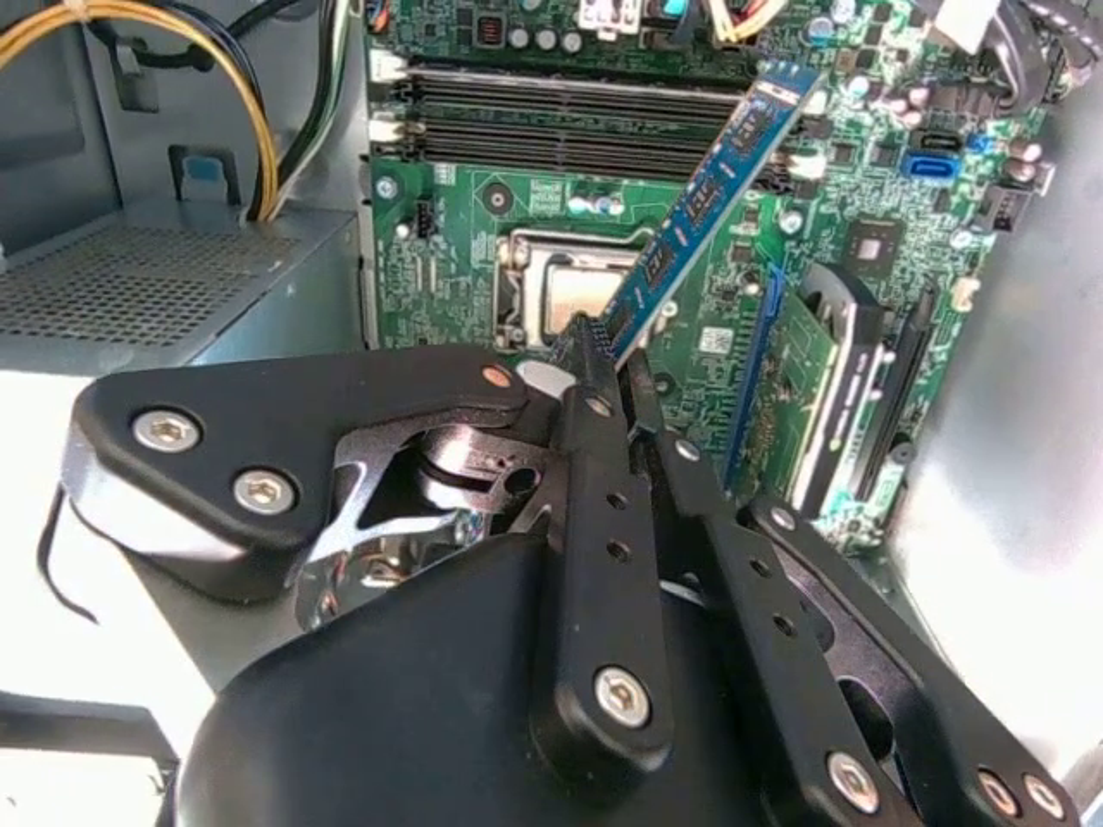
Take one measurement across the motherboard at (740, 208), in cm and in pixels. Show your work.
Real span ≈ 25.2 cm
Opposite edges: (368, 47), (970, 308)
Apparent span = √((970 - 368)² + (308 - 47)²) = 656 px
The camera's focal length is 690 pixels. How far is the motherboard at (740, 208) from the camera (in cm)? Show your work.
Depth = focal length · real span / apparent span = 690 · 25.2 / 656 = 26.5 cm
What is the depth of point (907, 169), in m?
0.25
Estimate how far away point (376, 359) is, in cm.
10.6
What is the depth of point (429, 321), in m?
0.29
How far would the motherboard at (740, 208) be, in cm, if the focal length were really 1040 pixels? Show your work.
Depth = focal length · real span / apparent span = 1040 · 25.2 / 656 = 40.0 cm
